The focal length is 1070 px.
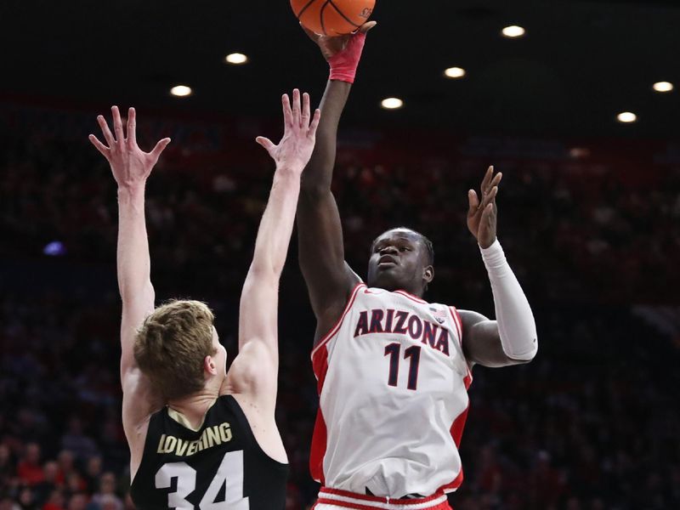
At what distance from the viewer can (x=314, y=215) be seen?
15.3 ft

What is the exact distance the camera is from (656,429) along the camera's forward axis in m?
16.1

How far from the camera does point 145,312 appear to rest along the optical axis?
3.44 meters

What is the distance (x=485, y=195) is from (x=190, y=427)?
1750 mm

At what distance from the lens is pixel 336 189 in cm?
1661

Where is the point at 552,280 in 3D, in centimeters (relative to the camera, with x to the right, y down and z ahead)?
(325, 40, 1627)

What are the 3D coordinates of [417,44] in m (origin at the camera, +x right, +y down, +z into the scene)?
(0.95, -2.57, 13.00)

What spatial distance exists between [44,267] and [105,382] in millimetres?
2066

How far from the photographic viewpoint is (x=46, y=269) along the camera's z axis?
14.8 metres

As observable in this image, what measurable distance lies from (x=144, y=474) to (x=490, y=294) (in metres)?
12.7

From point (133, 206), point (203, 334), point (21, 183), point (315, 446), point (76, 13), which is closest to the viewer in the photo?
point (203, 334)

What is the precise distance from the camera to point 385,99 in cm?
1550

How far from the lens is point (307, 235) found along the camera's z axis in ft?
15.4

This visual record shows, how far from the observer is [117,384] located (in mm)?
13938

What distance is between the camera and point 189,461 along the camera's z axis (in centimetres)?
299

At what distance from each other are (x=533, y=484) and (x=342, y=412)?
10.4 m

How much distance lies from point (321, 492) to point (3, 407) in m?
9.27

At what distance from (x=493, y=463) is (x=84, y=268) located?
6.21 meters

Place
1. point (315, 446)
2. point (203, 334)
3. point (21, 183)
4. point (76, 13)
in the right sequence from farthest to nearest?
point (21, 183) > point (76, 13) > point (315, 446) > point (203, 334)

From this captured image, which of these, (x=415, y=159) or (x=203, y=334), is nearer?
(x=203, y=334)

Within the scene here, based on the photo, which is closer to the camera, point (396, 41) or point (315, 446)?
point (315, 446)

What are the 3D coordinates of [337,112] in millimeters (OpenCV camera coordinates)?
(-13, -635, 4754)

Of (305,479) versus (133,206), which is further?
(305,479)
